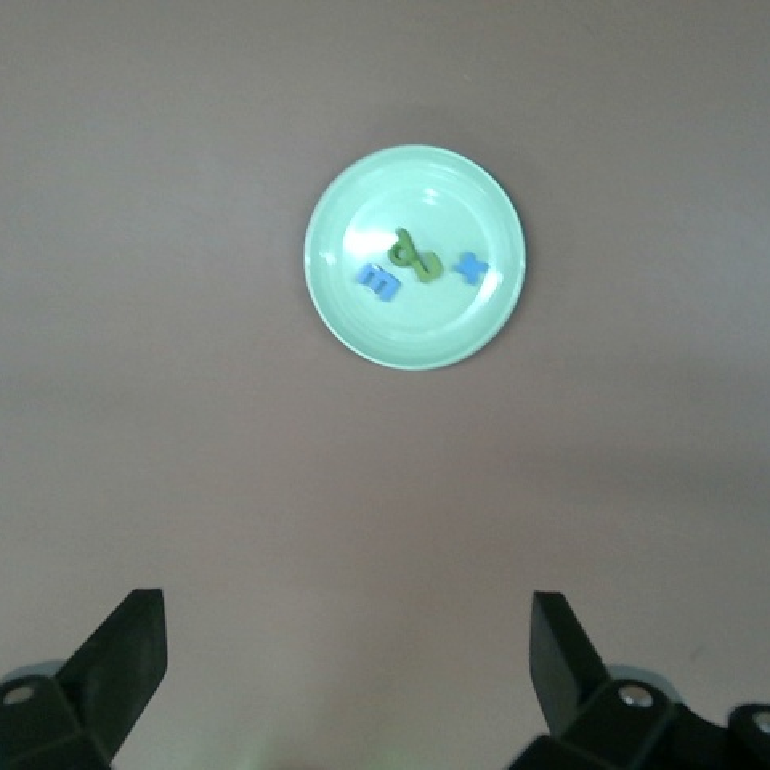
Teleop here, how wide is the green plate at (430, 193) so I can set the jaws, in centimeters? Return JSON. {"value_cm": 19.9}
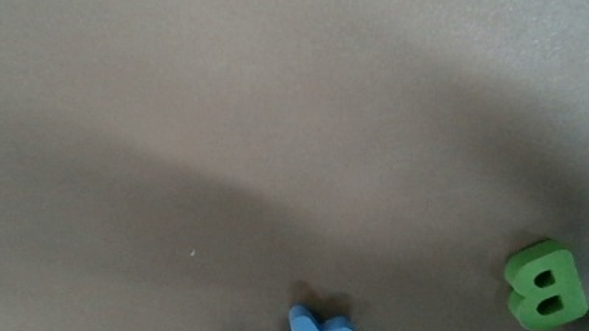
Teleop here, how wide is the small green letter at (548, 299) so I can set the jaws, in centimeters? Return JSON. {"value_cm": 2.4}
